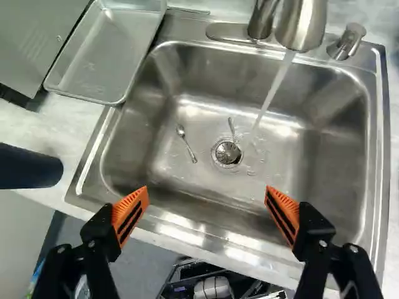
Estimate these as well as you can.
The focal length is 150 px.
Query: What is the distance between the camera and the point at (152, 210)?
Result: 296 mm.
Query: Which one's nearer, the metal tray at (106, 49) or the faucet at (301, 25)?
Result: The faucet.
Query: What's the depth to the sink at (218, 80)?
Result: 458 mm.
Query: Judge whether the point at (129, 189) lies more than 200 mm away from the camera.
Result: Yes.
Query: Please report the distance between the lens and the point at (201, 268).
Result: 943 mm.
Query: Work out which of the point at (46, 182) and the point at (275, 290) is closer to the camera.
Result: The point at (46, 182).
